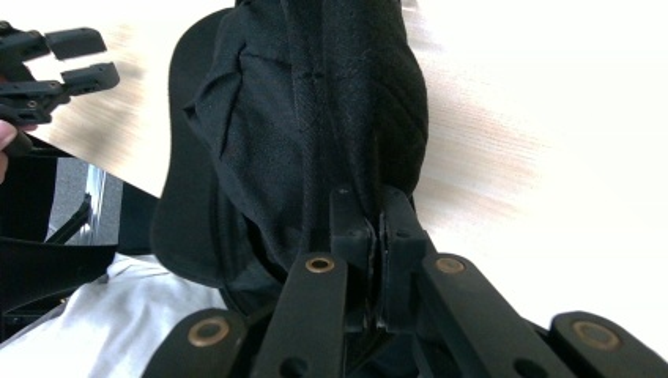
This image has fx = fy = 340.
What is the depth value of the surface at (634, 248)? A rough figure will do.
=> About 8 inches
How far do you reckon the surface at (152, 177) is from the black fabric at (331, 118)? A rough figure will do.
=> About 12 inches
How far is the black fabric at (331, 118) from where the picture was taken? A rough figure will do.
=> About 4 inches
Between the surface at (32, 24) and the surface at (339, 159), which is further from where the shot was taken?
=> The surface at (32, 24)
how far away is the surface at (81, 356) from the camera in this shot
A rough figure will do.
=> About 12 inches
What's farther from the viewpoint: the surface at (172, 307) or the surface at (355, 145)?
=> The surface at (172, 307)
